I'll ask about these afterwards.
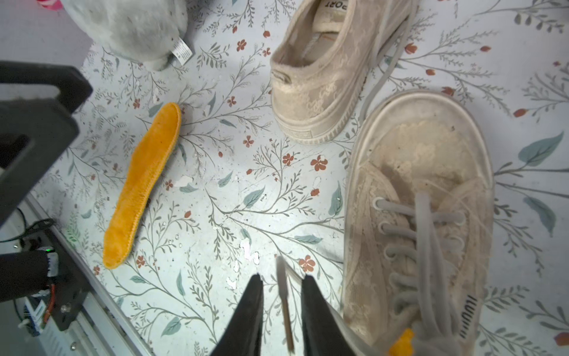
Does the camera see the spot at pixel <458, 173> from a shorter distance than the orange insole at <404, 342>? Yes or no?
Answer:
No
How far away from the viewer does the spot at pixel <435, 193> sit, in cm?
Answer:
Close to 13.5 centimeters.
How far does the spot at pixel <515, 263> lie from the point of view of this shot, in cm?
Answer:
14.8 centimeters or so.
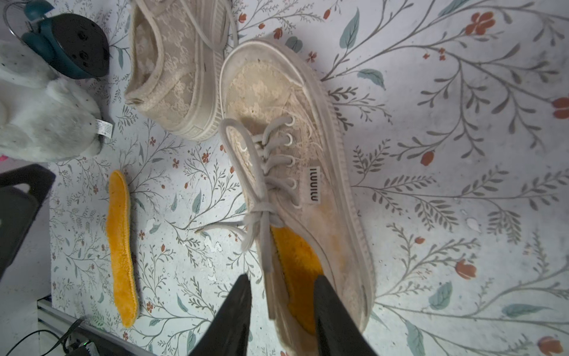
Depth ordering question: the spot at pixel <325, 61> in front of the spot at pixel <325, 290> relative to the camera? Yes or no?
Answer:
No
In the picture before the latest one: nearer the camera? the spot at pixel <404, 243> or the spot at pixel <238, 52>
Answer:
The spot at pixel <404, 243> is closest.
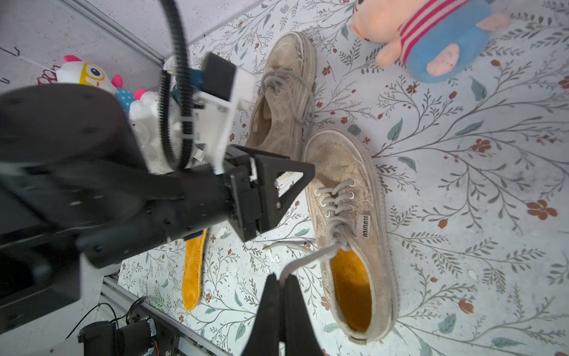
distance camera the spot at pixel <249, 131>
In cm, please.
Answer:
The depth is 32.0 centimeters.
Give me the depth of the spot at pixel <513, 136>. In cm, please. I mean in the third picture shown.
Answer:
Maybe 21.9 centimeters.
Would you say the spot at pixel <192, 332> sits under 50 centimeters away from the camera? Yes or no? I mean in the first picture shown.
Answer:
Yes
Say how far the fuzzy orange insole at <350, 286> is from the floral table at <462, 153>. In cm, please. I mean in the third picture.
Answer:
~19.8 centimeters
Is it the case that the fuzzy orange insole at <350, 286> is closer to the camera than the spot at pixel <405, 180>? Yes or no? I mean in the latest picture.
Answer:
Yes
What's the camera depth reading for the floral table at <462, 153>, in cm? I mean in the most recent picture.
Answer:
The depth is 23.8 centimeters.
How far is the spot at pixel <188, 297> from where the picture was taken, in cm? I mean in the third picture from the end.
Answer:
It's 24.0 centimeters away.
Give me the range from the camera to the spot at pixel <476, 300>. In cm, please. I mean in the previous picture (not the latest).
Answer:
Close to 14.4 centimeters.
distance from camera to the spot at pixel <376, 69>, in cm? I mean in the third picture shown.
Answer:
Roughly 31.3 centimeters.
